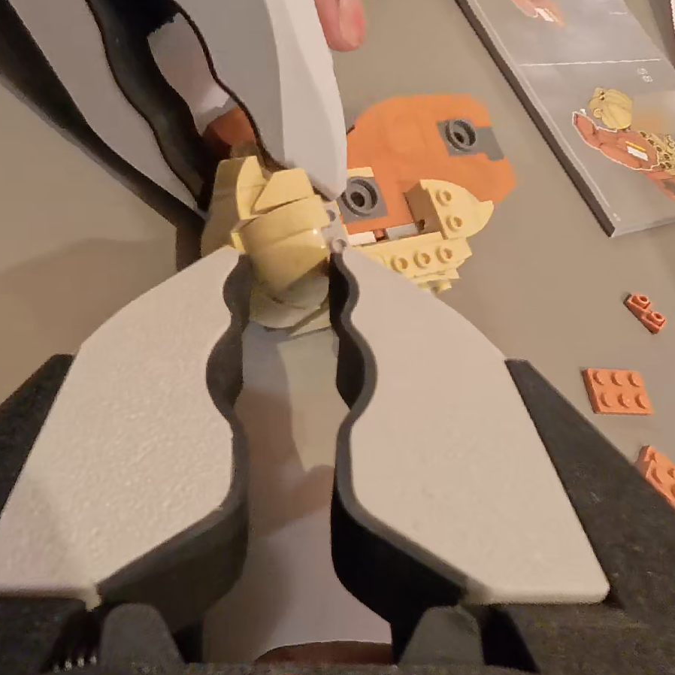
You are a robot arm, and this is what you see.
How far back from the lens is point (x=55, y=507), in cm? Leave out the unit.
7
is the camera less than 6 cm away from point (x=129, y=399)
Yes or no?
no
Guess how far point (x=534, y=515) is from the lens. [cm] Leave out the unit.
7
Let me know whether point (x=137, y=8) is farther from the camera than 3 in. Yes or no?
yes
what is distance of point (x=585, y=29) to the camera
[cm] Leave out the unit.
33
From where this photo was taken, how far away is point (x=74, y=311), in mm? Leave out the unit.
162
